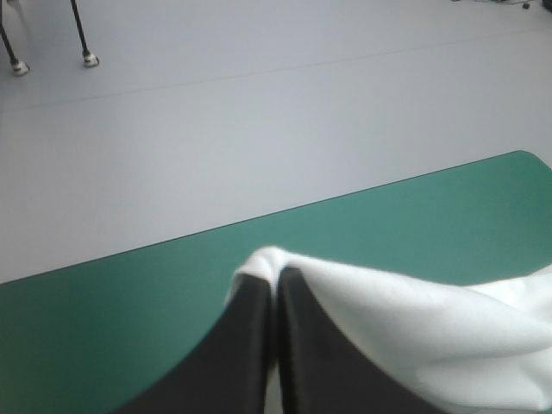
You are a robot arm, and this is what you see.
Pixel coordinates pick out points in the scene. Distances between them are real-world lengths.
Q1. I want to know how far pixel (105,234) is from pixel (494,181).
A1. Approximately 0.684 metres.

Q2. Checking: how far is pixel (142,314) from my camera right now?
A2. Maybe 0.577 metres.

Q3. Does pixel (494,181) sit beyond the 0.4 metres mark from the camera? Write 1 for yes and 0 for no.
A3. 1

